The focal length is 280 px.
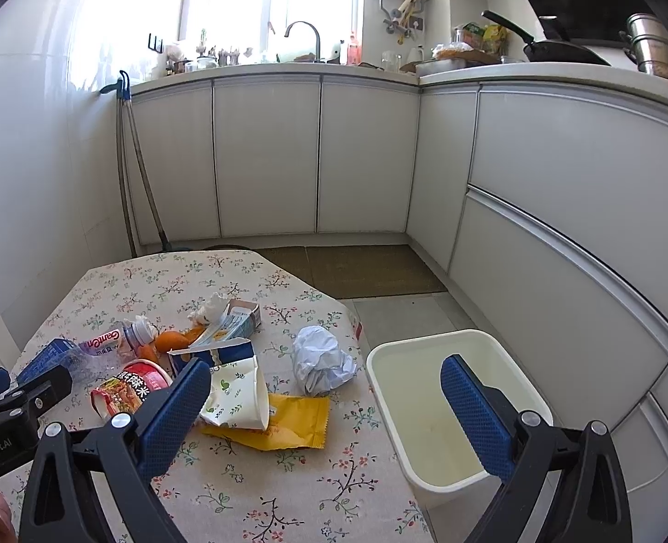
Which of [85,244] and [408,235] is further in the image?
[408,235]

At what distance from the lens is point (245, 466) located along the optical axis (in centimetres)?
22.1

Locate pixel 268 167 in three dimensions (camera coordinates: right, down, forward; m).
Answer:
(-0.247, -0.401, 1.014)

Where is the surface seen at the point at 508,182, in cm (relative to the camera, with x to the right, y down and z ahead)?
(44.0, -22.7, 59.1)

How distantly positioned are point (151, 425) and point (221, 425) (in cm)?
19.8

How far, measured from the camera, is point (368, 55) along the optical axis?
1266 millimetres

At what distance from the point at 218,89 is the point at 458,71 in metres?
0.827

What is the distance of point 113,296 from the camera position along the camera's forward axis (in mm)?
426

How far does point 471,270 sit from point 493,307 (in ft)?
0.481

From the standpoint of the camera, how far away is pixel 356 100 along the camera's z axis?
0.936m

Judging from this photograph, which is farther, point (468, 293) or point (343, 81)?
point (343, 81)

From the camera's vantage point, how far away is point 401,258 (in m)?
1.209

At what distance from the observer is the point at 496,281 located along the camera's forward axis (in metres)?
0.673

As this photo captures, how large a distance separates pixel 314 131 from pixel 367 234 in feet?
1.651

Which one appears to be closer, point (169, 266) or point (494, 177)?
point (169, 266)

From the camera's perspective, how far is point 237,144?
3.097ft

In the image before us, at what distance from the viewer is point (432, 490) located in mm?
197

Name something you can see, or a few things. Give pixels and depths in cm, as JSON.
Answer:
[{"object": "empty bin", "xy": [421, 411], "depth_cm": 44.1}]
